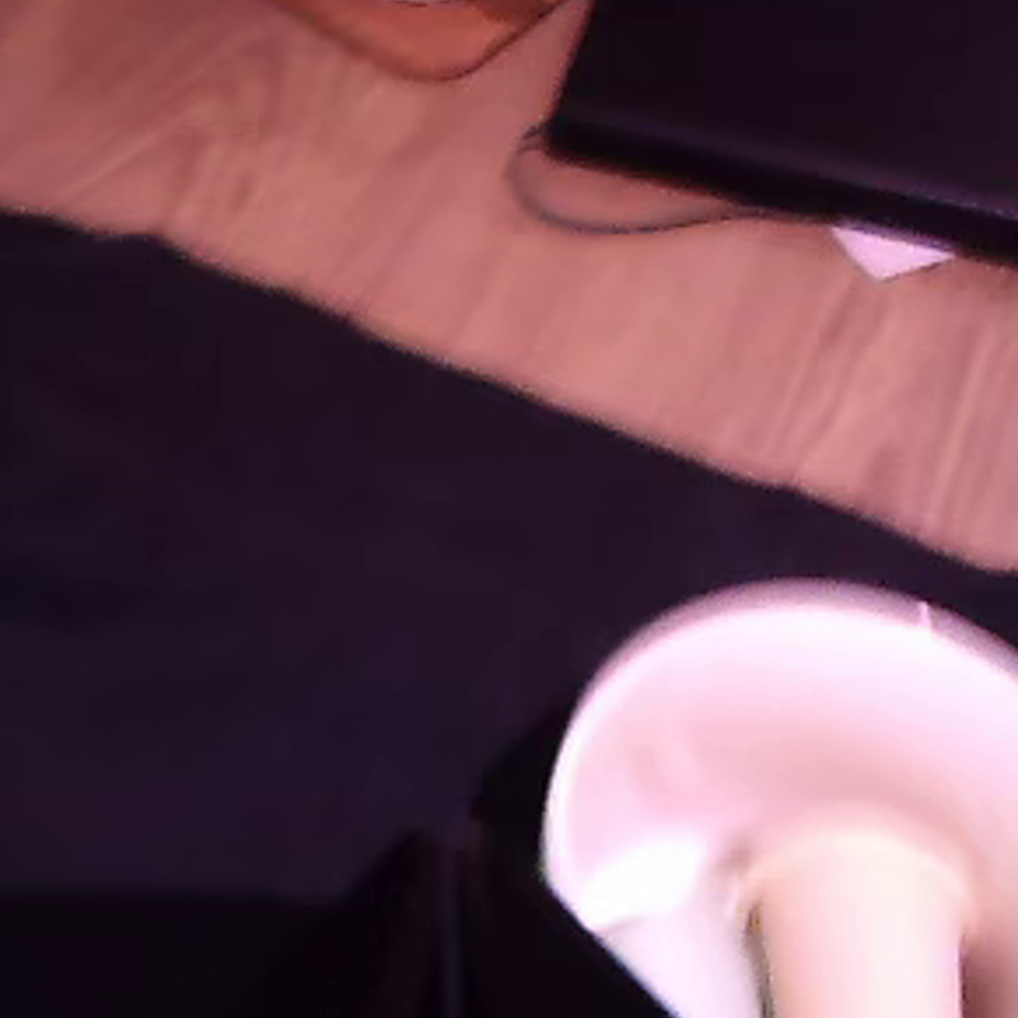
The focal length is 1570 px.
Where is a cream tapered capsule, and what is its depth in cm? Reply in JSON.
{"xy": [862, 977], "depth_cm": 23.6}
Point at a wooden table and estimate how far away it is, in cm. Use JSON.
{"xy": [722, 306], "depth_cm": 37.8}
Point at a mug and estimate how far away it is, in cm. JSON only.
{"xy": [652, 690], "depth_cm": 22.7}
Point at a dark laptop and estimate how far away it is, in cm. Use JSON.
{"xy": [1002, 26], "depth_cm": 40.7}
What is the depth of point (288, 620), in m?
0.300
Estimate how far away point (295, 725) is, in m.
0.294
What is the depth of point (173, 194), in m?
0.391
